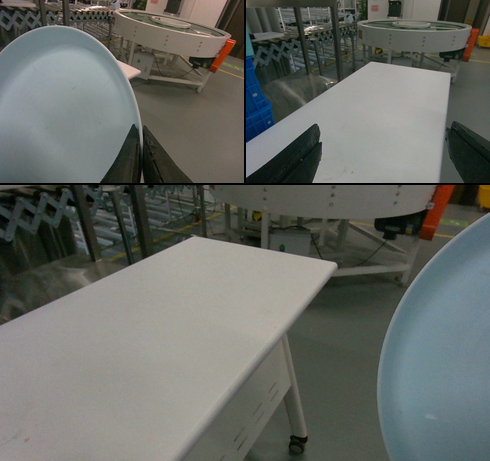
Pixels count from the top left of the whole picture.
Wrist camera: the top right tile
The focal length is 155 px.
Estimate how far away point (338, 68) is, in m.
1.286
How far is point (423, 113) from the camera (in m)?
0.552
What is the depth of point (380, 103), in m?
0.615
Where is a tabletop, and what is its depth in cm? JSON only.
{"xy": [391, 110], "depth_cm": 56.9}
